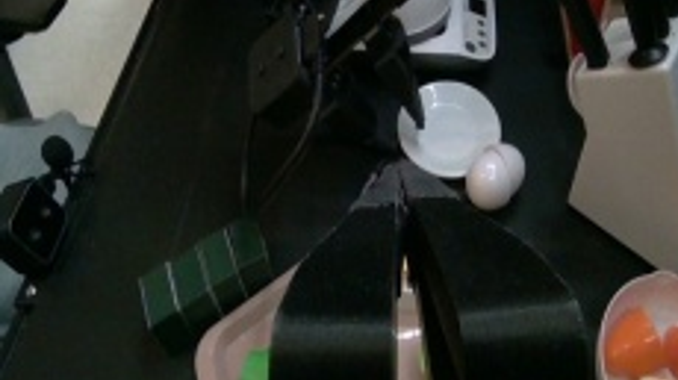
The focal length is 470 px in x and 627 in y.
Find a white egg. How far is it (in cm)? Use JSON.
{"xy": [493, 178], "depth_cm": 37.7}
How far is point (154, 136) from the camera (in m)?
0.480
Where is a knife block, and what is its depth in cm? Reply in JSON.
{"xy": [652, 169], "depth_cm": 32.2}
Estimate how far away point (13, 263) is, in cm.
37.1
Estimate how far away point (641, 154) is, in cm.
32.4
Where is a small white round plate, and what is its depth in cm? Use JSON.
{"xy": [461, 122], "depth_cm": 44.8}
